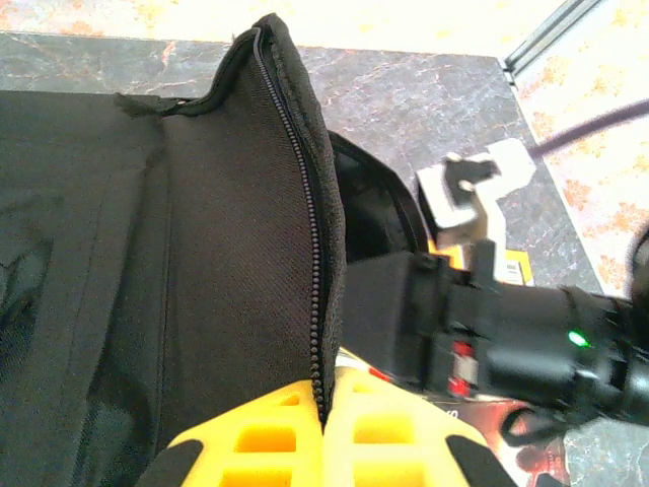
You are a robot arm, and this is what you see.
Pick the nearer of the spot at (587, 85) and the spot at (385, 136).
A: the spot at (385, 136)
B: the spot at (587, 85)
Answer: A
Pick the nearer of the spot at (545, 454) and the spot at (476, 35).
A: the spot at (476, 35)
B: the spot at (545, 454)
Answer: B
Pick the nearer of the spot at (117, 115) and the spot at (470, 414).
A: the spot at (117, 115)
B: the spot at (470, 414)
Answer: A
